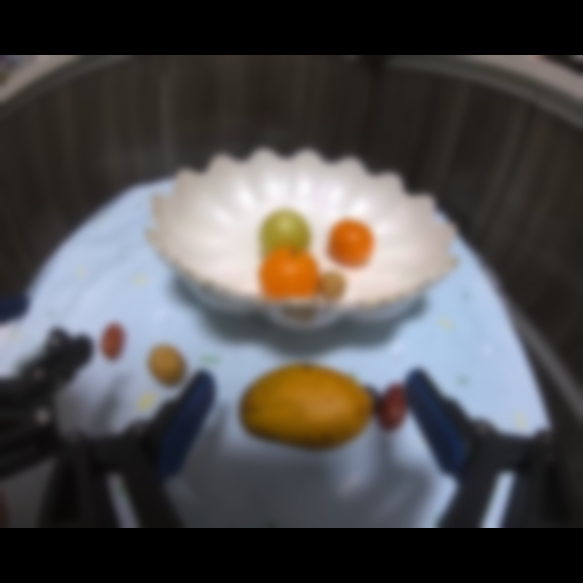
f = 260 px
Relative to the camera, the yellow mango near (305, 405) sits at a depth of 0.125 m.
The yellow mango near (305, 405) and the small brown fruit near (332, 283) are 0.107 m apart.
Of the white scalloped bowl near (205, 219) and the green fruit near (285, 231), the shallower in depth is the green fruit.
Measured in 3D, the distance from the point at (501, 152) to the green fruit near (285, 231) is 0.363 m.
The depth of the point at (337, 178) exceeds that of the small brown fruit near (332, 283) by 0.118 m.
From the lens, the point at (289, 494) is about 0.113 m away.
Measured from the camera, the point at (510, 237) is 0.290 m away.
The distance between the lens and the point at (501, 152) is 0.255 m.
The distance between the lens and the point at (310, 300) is 0.126 m.
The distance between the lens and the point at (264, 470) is 0.123 m.
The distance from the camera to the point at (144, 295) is 0.213 m.
